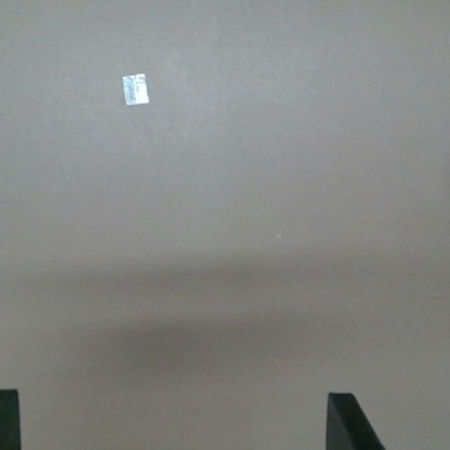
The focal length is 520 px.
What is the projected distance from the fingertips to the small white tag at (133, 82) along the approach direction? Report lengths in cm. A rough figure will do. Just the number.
39
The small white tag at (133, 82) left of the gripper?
yep
